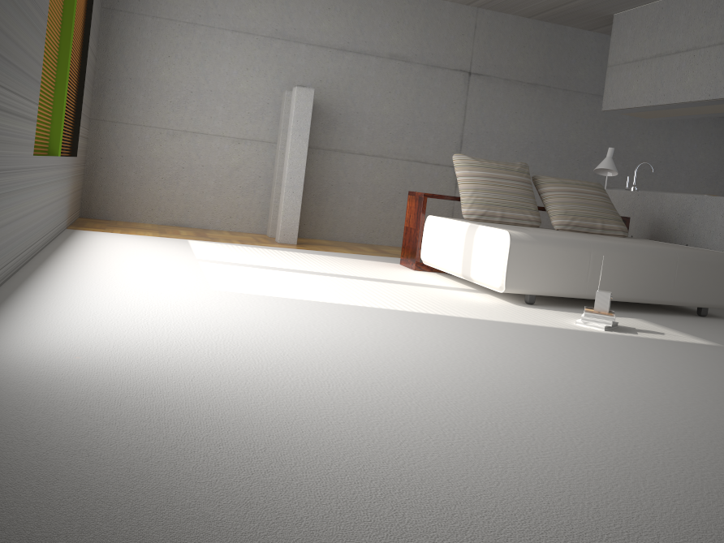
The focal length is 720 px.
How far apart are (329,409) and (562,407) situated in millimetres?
902

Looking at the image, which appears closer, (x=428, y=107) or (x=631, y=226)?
(x=631, y=226)

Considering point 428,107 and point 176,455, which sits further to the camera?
point 428,107

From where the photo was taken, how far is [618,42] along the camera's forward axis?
835 cm

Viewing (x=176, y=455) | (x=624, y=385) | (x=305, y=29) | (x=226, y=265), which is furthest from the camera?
(x=305, y=29)

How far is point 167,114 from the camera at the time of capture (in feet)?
26.3

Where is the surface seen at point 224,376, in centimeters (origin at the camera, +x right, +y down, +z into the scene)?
(-48, 36, 257)

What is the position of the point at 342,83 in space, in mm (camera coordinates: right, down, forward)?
(-232, -2279, 8534)

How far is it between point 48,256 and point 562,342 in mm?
3334

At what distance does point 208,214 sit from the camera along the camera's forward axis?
832 cm

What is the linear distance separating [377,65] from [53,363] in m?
6.87

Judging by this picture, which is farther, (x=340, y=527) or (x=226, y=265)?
(x=226, y=265)

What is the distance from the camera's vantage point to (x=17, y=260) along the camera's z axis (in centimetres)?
408

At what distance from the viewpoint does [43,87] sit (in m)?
5.27

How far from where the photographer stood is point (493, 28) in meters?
8.98

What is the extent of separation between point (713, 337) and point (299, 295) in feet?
8.94

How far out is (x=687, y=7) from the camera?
7275 mm

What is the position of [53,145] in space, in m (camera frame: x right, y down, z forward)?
(-2.31, -0.94, 5.35)

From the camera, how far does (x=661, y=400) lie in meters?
2.94

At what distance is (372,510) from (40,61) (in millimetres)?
3474

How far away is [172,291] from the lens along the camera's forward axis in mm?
4077

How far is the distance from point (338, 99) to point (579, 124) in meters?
3.39

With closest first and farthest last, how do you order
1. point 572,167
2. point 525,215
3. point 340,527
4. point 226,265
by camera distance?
point 340,527
point 226,265
point 525,215
point 572,167
